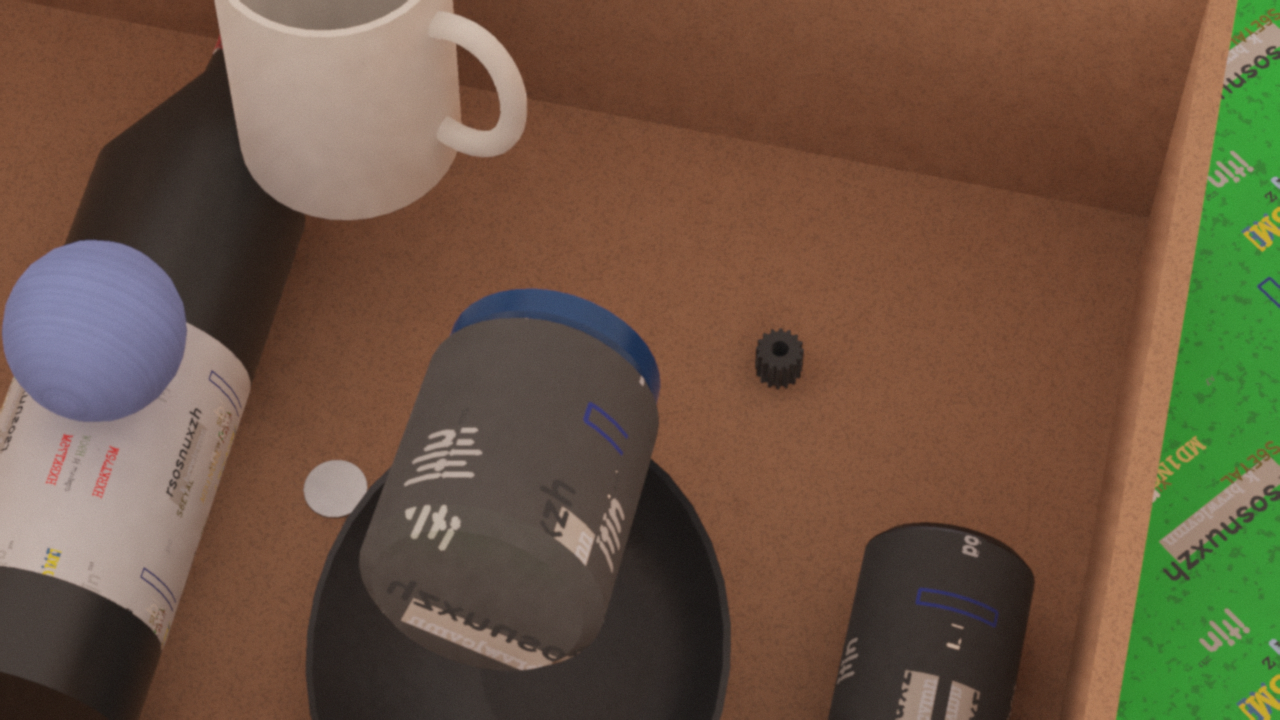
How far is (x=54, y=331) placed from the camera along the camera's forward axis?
3.465 ft

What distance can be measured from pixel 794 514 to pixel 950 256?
0.137m

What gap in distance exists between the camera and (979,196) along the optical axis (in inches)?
49.38

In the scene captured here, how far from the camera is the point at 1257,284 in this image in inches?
48.65

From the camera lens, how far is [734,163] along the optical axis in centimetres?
126.3

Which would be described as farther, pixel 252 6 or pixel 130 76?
pixel 130 76

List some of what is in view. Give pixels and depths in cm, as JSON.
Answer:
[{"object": "mug", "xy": [358, 99], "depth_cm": 109.3}, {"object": "coin", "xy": [334, 489], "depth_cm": 118.9}]

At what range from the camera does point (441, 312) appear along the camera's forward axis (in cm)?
123.0

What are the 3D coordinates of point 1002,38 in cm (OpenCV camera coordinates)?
(14.2, -12.6, 116.2)

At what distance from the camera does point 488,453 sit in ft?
3.215

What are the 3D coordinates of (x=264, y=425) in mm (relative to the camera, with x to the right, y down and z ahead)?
(-153, 27, 1206)

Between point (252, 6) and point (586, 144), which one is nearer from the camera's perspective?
point (252, 6)

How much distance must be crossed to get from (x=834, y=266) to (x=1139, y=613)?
194 millimetres

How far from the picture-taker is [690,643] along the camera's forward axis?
3.613ft

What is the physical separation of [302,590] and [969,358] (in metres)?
0.287

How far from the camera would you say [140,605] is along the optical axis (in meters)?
1.096

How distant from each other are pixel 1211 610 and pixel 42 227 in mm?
508

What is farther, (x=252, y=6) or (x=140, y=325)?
(x=252, y=6)
